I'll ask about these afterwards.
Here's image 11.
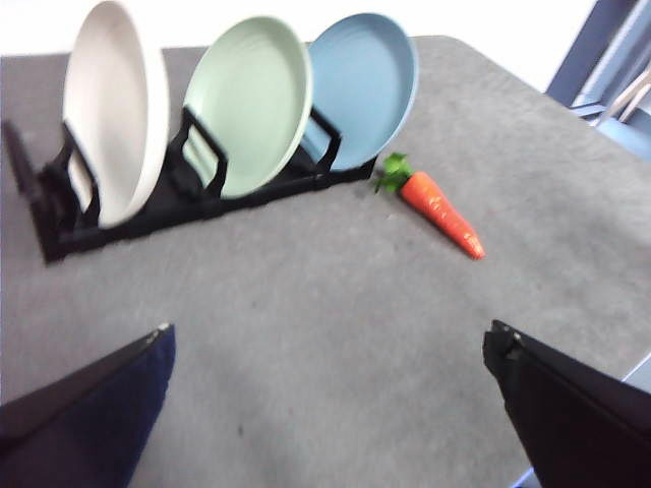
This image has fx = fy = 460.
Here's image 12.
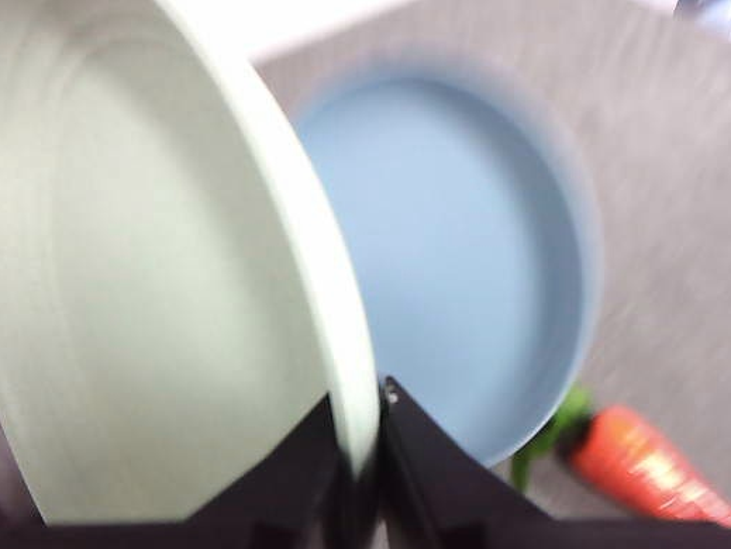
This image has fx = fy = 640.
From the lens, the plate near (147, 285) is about 179 mm away.
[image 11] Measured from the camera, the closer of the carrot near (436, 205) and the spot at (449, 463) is the spot at (449, 463).
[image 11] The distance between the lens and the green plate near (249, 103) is 528 mm.
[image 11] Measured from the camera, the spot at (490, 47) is 1318 mm away.
